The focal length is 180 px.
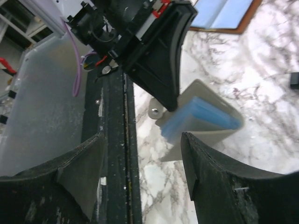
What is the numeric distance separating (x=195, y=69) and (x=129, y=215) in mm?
313

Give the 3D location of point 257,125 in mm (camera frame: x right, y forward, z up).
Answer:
(169, 289, -18)

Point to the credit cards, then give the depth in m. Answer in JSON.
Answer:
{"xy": [203, 116], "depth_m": 0.206}

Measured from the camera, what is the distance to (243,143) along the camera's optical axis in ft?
0.940

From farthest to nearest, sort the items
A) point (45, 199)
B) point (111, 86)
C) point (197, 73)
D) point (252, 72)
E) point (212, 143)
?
1. point (111, 86)
2. point (197, 73)
3. point (252, 72)
4. point (212, 143)
5. point (45, 199)

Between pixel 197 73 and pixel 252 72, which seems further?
pixel 197 73

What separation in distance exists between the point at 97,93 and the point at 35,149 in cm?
24.0

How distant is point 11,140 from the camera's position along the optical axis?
0.600 metres

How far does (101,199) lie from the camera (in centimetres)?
35.7

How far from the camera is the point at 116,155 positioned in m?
0.389

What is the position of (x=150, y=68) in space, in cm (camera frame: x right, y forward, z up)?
(0.0, 22.2, 5.4)

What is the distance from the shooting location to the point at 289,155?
253 mm

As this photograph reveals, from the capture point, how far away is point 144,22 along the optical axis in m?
0.181

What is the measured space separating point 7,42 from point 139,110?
2.872 metres

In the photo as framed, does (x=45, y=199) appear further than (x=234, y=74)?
No

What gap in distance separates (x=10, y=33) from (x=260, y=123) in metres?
3.082

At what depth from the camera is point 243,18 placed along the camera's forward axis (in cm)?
38.3

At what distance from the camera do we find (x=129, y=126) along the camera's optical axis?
1.348 feet
